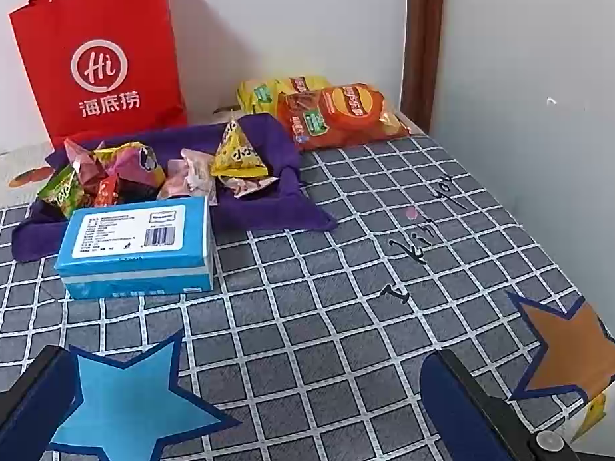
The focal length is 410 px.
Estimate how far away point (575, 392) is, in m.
0.265
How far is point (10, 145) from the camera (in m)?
0.691
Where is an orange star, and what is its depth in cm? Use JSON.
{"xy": [579, 356], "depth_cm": 29.2}
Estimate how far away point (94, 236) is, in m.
0.399
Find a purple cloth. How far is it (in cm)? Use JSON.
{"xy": [282, 205], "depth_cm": 45.8}
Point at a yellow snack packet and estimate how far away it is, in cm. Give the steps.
Location: (234, 157)
Edge pixels: (211, 173), (251, 146)
Apparent size = sqrt((251 - 211)**2 + (173 - 146)**2) = 48 px
Actual size ~ 6.1 cm
Distance from the camera = focal length * actual size / apparent size = 410 * 6.1 / 48 = 52.1 cm
